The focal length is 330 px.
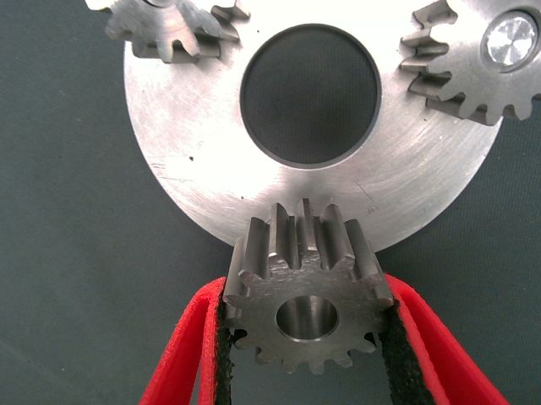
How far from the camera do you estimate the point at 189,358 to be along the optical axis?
73 millimetres

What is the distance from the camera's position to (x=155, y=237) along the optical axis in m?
0.150

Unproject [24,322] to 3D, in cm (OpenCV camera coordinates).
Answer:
(-13.8, 6.4, 18.0)

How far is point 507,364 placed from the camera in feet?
0.548

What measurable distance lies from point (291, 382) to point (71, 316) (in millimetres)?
127

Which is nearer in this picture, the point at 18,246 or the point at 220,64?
the point at 220,64

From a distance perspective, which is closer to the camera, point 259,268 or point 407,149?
point 259,268

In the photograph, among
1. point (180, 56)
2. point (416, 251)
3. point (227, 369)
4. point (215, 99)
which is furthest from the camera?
point (416, 251)

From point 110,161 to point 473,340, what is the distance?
0.192 metres

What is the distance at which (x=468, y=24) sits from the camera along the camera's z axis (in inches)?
3.17

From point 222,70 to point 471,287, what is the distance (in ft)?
0.470

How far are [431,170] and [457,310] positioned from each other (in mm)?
78

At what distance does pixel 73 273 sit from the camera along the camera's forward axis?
0.535ft

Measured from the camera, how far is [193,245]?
15.0 centimetres

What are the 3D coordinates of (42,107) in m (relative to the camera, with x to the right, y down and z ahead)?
(-0.093, -0.041, 0.130)

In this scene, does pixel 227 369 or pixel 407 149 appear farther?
pixel 407 149

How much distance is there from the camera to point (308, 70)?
0.380 ft

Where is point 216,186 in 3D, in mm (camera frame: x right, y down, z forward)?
(-22, -9, 131)

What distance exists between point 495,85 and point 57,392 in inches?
10.67

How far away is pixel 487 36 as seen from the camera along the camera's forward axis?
82mm

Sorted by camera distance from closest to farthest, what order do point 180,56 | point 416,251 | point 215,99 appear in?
point 180,56
point 215,99
point 416,251

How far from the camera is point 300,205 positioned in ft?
0.305

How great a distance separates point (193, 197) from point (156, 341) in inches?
3.69
